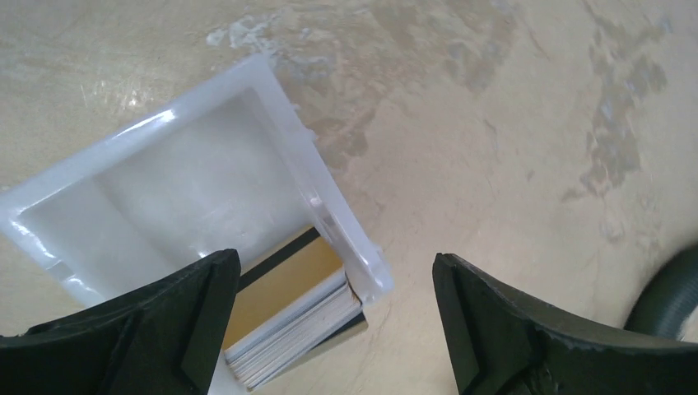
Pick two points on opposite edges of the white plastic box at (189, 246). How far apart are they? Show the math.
Actual span ≈ 17.7 cm
Endpoints: (84, 305), (327, 170)
Span in the image = √((327 - 84)² + (305 - 170)²) = 278 px
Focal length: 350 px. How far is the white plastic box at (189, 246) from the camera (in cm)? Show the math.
Distance = focal length × actual span / span in the image = 350 × 17.7 / 278 = 22.3 cm
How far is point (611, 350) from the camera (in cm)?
5.0
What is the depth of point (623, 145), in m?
0.367
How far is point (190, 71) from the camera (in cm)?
21.0
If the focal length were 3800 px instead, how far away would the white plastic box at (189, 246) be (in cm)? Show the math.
Distance = focal length × actual span / span in the image = 3800 × 17.7 / 278 = 241.9 cm
